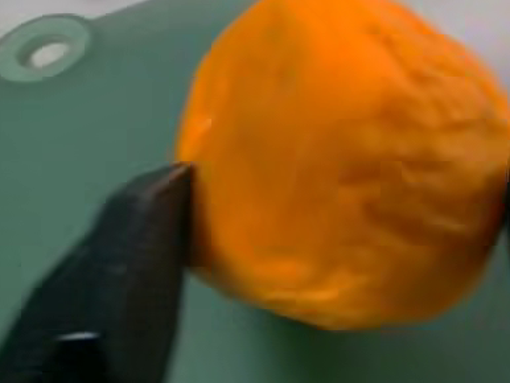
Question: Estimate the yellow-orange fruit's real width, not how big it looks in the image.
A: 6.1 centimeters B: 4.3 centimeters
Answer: A

